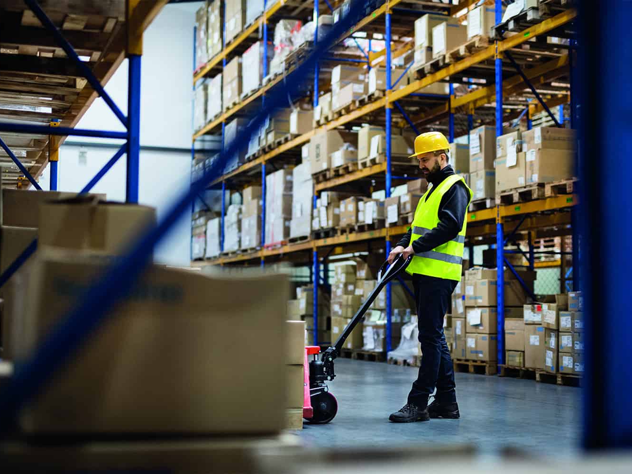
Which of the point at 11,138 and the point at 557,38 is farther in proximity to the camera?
the point at 557,38

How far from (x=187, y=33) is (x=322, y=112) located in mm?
9200

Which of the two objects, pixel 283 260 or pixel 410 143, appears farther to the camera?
pixel 283 260

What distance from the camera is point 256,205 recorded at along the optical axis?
1544 centimetres

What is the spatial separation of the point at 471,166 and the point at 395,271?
4432mm

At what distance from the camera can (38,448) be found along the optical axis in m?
2.00

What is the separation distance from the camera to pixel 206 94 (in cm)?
1889

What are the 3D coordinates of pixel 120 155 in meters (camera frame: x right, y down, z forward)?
(-1.06, -0.44, 4.43)

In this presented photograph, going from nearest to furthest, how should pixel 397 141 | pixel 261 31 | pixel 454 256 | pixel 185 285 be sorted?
pixel 185 285 < pixel 454 256 < pixel 397 141 < pixel 261 31

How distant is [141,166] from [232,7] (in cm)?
511

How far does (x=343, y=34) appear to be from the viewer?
244 cm

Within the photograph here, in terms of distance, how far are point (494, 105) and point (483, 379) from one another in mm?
5055

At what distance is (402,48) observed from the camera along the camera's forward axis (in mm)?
13377

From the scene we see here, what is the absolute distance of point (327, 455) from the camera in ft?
5.71

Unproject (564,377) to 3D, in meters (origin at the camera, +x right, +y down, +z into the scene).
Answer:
(2.46, 1.39, 8.13)

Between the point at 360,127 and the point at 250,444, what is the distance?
469 inches

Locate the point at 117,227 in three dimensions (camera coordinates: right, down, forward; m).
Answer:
(-0.61, -0.03, 2.52)

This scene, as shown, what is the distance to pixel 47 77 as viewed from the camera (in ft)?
17.6

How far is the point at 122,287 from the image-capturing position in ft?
6.25

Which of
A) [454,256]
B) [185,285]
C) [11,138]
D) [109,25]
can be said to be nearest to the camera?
[185,285]

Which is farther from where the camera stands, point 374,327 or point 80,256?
point 374,327

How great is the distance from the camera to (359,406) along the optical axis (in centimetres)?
637

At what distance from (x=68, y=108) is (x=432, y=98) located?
635 cm
